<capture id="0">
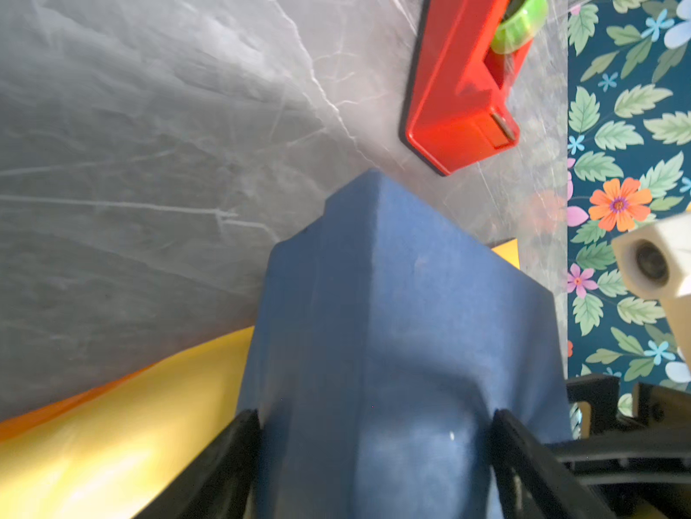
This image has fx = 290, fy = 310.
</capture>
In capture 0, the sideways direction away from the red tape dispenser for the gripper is left.
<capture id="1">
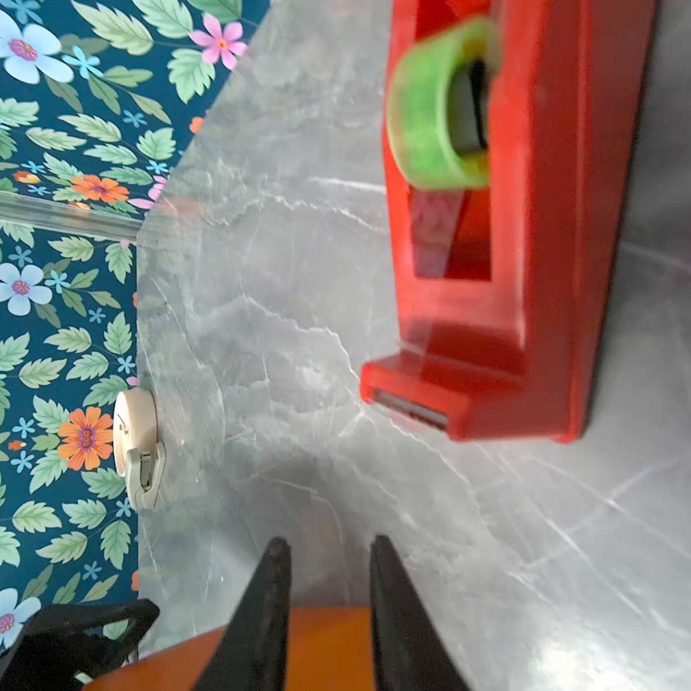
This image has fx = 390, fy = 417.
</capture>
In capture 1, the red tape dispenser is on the right.
